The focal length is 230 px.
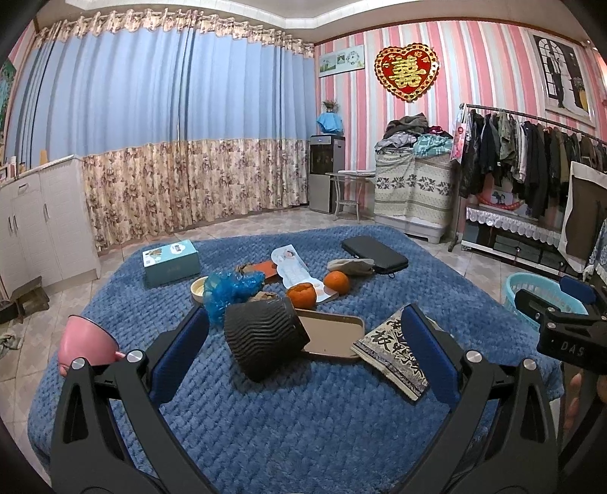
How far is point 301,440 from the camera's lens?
0.143m

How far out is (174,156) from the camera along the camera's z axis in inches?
77.43

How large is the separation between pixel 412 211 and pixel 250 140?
76.70 inches

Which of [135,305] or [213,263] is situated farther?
[213,263]

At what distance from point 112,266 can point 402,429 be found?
6.872 ft

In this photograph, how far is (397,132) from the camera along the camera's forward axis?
195.6 centimetres

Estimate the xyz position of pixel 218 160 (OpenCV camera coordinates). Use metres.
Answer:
(-0.937, -0.900, 2.356)

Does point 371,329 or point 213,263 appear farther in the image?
point 213,263

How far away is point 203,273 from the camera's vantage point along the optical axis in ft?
1.363

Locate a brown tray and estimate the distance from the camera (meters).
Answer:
[330, 336], 0.271 meters

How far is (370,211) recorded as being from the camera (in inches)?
107.08

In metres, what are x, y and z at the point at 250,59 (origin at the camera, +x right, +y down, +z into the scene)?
(-0.640, -2.198, 2.153)

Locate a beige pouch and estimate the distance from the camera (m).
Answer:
[351,266], 0.374 m

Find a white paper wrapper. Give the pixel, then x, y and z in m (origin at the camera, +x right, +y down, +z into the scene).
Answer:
[292,266], at (-0.019, 0.043, 0.417)

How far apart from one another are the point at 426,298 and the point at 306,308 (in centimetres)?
19.9

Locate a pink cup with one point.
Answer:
(82,340)

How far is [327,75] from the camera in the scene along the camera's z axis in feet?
8.980

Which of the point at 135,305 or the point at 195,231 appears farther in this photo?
the point at 195,231

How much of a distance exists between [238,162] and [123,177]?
4.326 feet

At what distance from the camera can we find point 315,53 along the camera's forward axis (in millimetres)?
2716

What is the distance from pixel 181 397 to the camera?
172mm

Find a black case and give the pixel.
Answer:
(376, 255)

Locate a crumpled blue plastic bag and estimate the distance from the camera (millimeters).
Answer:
(230, 291), 294 millimeters
